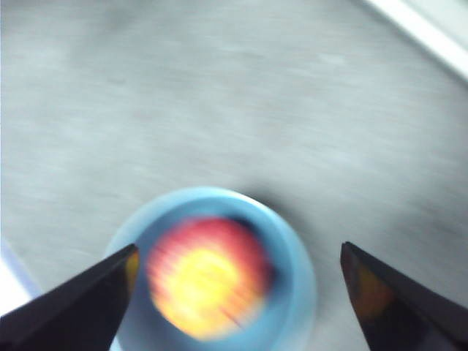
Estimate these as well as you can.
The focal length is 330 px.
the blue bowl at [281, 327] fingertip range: 11.9 centimeters
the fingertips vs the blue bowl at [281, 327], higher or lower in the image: higher
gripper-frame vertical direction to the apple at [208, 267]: down
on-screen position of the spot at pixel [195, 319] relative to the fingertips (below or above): below
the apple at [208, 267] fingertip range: 7.3 centimeters
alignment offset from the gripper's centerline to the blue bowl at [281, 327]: right 2.6 centimeters and down 9.8 centimeters
